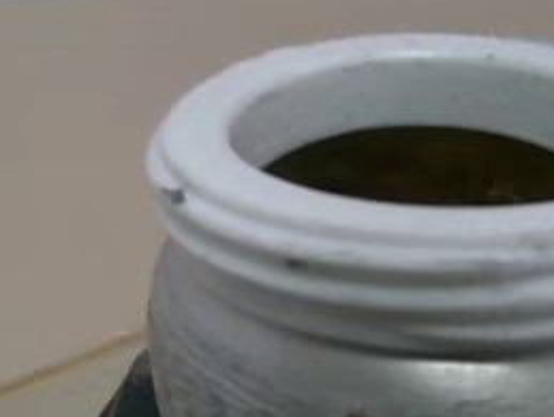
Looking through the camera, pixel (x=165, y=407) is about 6 cm away.
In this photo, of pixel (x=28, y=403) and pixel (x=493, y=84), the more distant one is pixel (x=28, y=403).
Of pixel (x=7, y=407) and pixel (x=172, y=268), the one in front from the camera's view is pixel (x=172, y=268).
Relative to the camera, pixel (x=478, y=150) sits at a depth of 7 cm.
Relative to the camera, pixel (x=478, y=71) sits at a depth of 7 cm.
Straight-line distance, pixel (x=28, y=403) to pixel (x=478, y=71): 16 cm.
